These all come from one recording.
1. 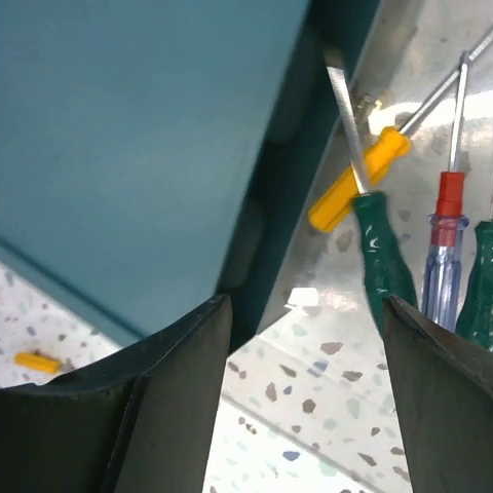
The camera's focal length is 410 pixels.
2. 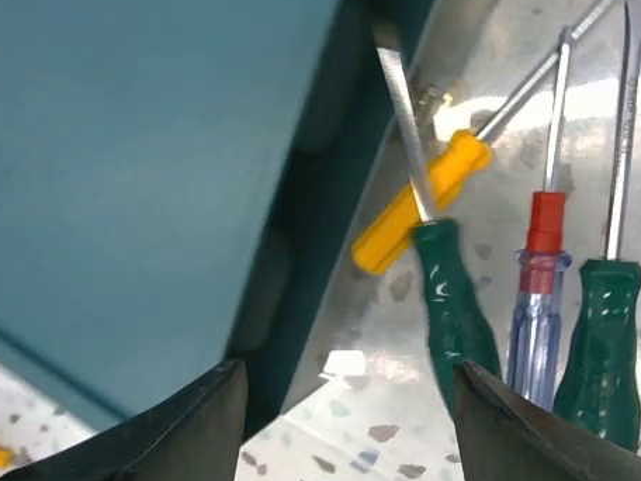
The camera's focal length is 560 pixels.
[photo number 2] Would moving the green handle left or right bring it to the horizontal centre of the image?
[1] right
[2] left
[2] left
